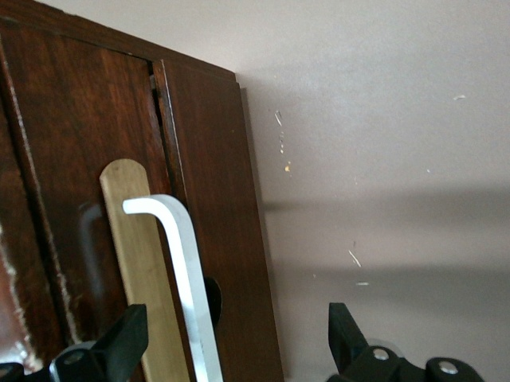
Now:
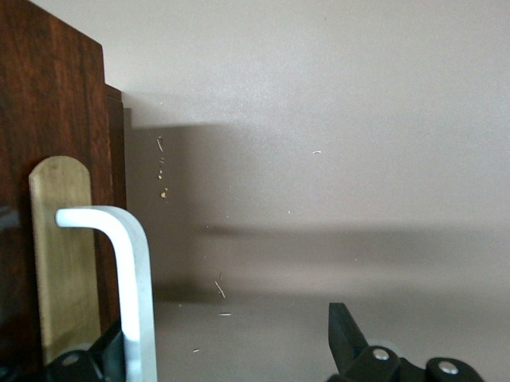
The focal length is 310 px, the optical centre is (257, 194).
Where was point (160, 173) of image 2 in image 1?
[282, 148]
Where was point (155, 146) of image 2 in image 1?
[274, 121]
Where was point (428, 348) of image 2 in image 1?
out of view
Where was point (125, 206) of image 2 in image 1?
[251, 184]
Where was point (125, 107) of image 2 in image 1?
[241, 87]
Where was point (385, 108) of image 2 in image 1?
out of view
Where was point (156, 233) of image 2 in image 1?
[283, 207]
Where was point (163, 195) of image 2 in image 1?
[287, 169]
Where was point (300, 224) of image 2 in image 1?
[442, 182]
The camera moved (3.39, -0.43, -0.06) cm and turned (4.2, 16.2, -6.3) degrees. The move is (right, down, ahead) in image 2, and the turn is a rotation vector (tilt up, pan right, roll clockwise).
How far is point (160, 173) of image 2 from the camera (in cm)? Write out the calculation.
In image 1: (282, 148)
Lens distortion: small
With the camera's turn undone = (282, 148) rotated by (-4.2, -16.2, 6.3) degrees = (197, 169)
Parallax in x = 197 − 160 = 37 px
Pixels from centre = 197 − 257 = -60 px
Depth = (focal length × move right − pixels from centre × move ahead) / parallax = (310 × 3.39 − (-60) × (-0.06)) / 37 = (1050.9 − 3.6) / 37 = 1047.3 / 37 = 28.3 cm
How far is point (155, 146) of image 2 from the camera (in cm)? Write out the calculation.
In image 1: (274, 121)
Lens distortion: small
With the camera's turn undone = (274, 121) rotated by (-4.2, -16.2, 6.3) degrees = (192, 141)
Parallax in x = 192 − 155 = 37 px
Pixels from centre = 192 − 257 = -65 px
Depth = (focal length × move right − pixels from centre × move ahead) / parallax = (310 × 3.39 − (-65) × (-0.06)) / 37 = (1050.9 − 3.9) / 37 = 1047 / 37 = 28.3 cm
